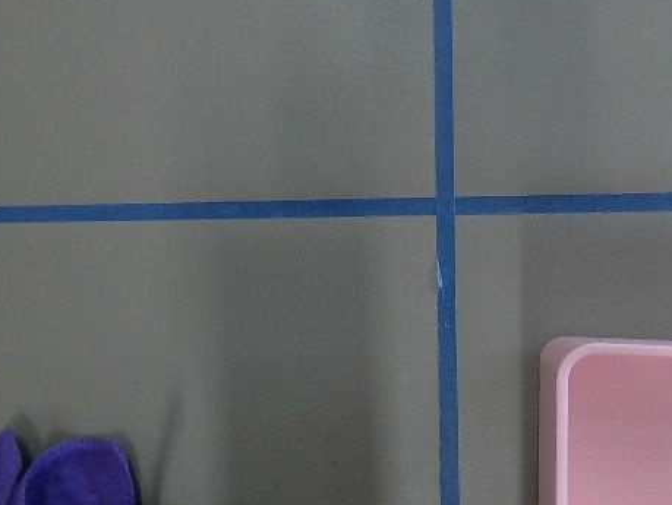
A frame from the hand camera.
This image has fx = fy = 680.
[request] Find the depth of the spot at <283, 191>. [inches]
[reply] 15
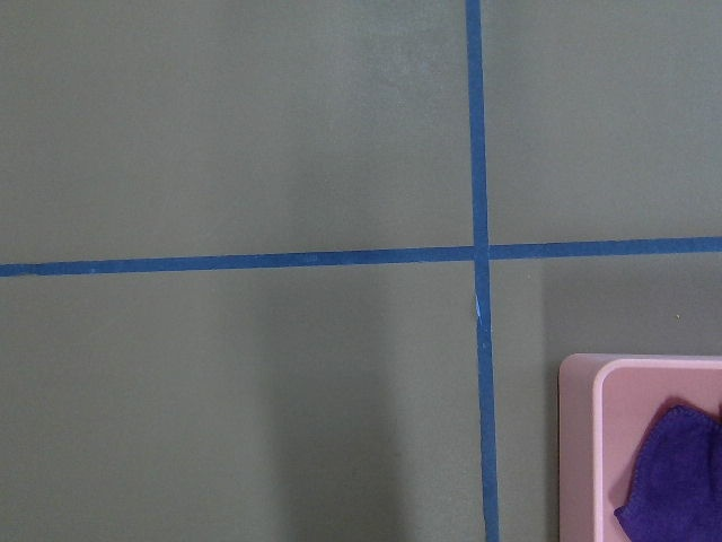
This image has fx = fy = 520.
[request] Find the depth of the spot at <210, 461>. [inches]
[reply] 15
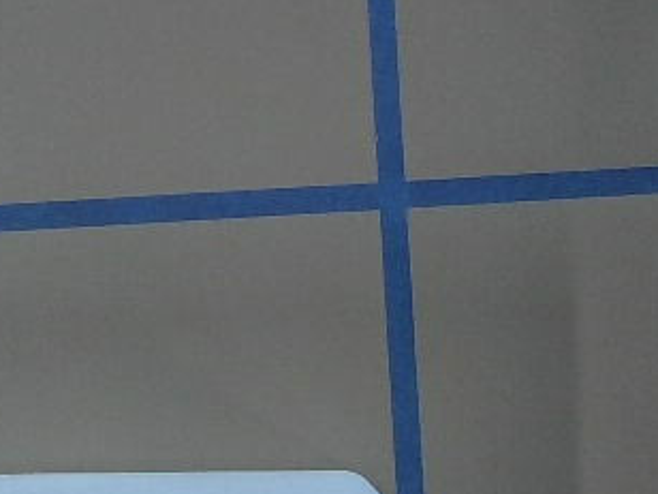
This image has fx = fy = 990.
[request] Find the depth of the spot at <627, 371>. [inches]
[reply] 14
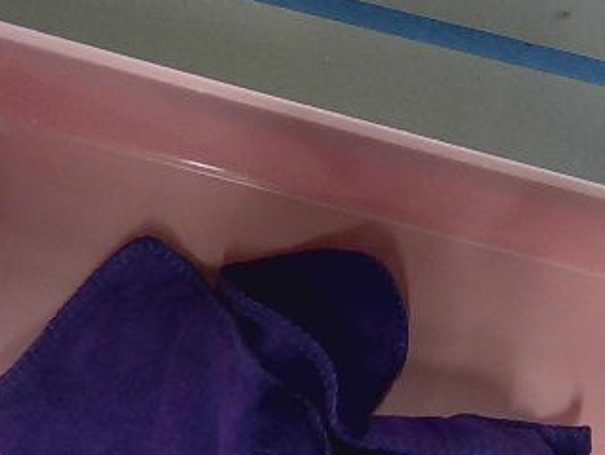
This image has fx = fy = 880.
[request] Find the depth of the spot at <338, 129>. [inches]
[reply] 9
